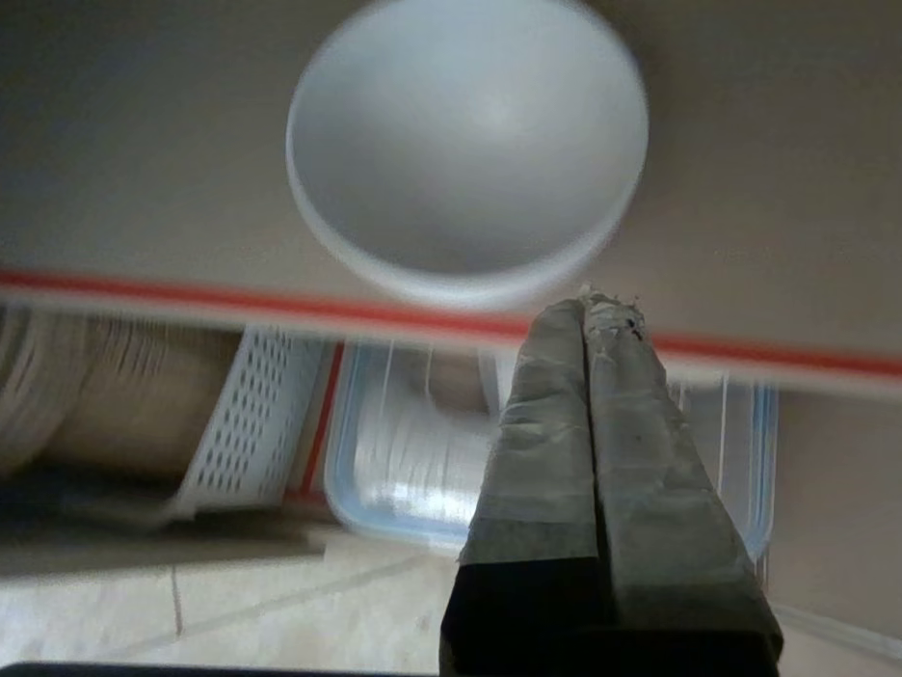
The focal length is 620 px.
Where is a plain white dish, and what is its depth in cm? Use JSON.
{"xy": [465, 146], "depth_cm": 25.7}
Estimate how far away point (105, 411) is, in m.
0.395
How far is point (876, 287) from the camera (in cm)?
24.7
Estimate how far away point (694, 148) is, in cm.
27.2
